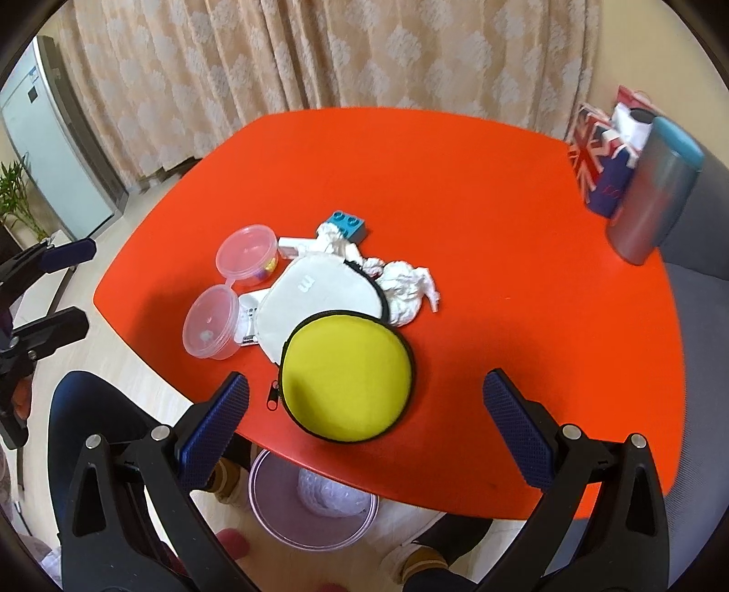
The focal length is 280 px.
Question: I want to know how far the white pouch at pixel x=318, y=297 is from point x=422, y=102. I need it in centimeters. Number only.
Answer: 113.9

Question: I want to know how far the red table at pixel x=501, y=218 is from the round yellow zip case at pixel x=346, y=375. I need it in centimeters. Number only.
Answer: 21.5

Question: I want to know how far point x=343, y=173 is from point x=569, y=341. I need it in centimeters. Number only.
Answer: 29.5

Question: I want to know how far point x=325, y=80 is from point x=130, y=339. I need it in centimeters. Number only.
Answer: 115.7

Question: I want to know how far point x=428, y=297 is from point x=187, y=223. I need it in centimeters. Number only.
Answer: 32.0

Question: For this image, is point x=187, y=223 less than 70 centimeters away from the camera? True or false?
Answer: True

